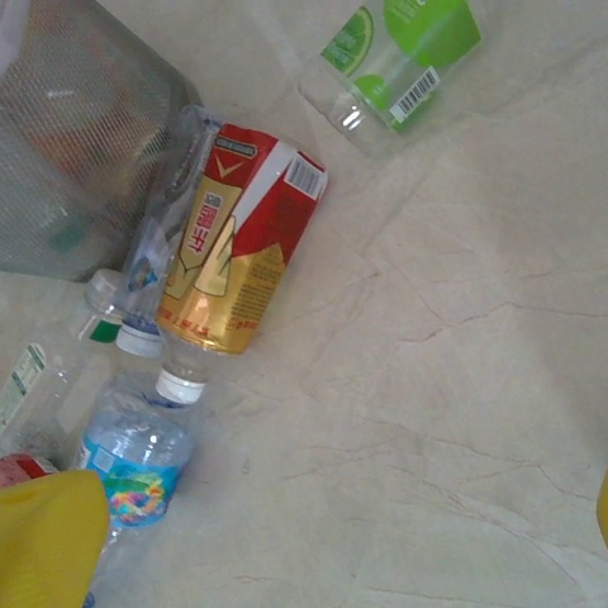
**In gripper-forward terms, how far away is the red-and-gold bottle seen at (241, 240) from the tips?**
Still 21.8 cm.

**How far does the TCP still need to travel forward to reach the level of the barcode seen at (414, 93)?**
The barcode seen at (414, 93): 25.0 cm.

**Please report the left/right offset of the barcode seen at (414, 93) from the gripper.**
About 4.0 cm right.

**Camera view: the red-and-gold bottle seen at (241, 240) left or right of the gripper?**
Confirmed: left.

